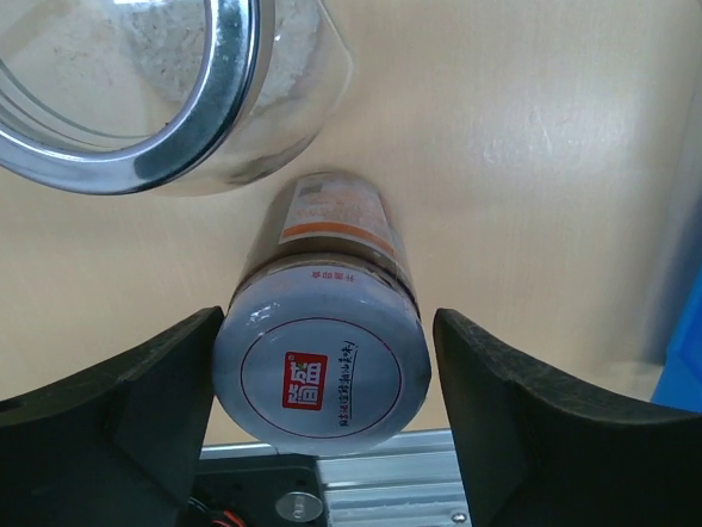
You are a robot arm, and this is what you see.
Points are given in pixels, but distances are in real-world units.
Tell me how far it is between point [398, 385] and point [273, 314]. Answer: 1.6 in
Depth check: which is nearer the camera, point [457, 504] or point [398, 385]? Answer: Point [398, 385]
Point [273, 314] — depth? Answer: 4.7 in
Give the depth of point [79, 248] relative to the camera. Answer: 8.6 in
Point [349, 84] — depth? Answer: 7.3 in
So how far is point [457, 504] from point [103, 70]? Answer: 12.4 in
